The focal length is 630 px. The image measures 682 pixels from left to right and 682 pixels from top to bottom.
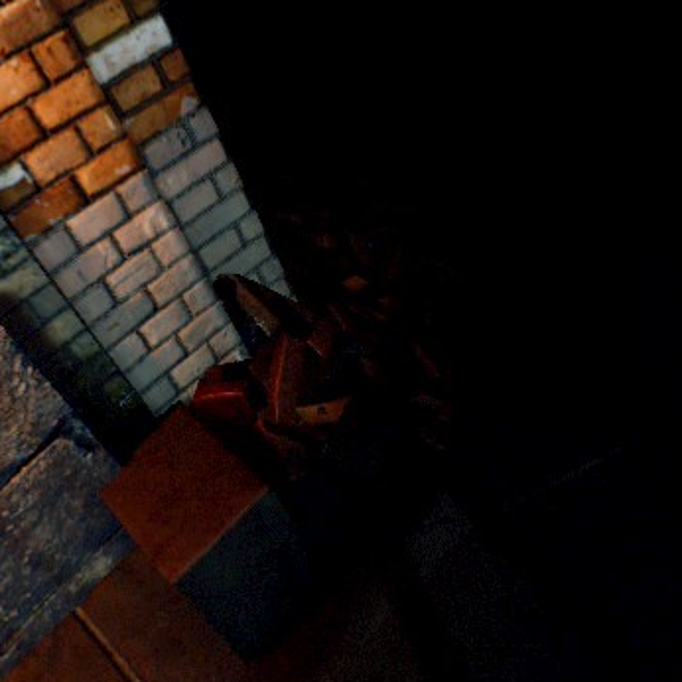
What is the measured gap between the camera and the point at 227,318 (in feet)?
6.30

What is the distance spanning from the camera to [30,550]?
1637 millimetres

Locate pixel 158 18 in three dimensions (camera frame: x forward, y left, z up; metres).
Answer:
(1.58, 0.49, 0.87)

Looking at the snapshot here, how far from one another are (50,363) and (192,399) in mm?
444

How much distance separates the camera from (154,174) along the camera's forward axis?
1.75 meters

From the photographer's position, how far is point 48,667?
5.66ft

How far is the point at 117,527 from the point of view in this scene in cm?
182

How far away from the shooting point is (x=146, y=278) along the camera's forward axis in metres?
1.69

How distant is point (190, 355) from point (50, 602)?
791mm

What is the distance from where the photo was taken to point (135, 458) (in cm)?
179

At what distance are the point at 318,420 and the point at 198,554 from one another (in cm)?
76

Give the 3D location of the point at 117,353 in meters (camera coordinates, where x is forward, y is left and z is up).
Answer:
(1.71, 0.64, -0.03)

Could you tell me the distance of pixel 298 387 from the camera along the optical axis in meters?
2.15

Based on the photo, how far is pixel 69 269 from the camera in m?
1.53

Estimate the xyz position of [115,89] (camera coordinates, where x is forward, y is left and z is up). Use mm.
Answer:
(1584, 611, 677)
